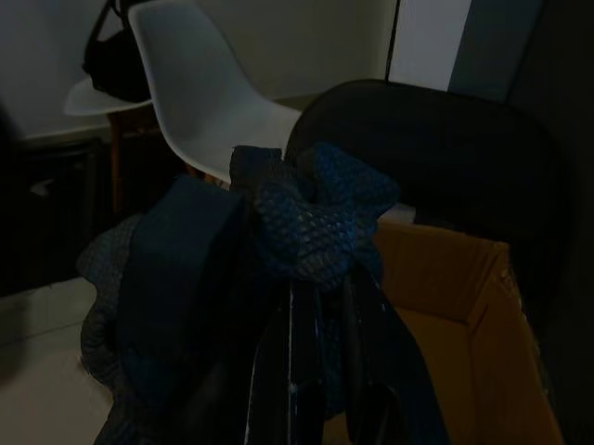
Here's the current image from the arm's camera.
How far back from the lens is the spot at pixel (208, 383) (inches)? 3.3in
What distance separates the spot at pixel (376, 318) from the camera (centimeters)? 7.8cm
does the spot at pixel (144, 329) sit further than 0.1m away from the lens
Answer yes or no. No
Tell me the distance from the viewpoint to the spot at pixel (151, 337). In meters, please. 0.074m
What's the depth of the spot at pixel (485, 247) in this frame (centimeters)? 50.1cm
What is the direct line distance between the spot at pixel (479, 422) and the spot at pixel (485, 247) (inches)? 8.7in
